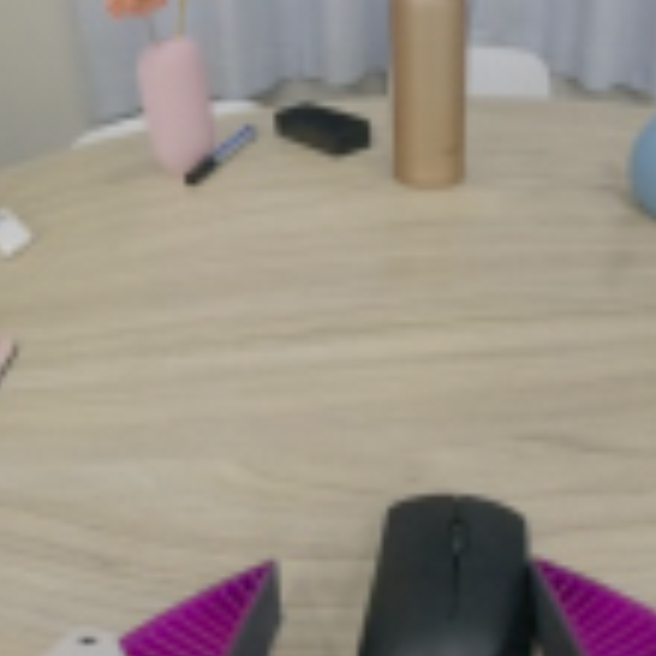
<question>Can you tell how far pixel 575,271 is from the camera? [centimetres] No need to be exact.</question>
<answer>34</answer>
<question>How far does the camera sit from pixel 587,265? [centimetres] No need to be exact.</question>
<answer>34</answer>
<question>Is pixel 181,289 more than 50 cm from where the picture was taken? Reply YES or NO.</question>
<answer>NO</answer>
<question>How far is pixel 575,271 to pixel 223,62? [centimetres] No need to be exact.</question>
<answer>83</answer>
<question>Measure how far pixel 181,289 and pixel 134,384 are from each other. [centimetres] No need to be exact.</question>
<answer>9</answer>
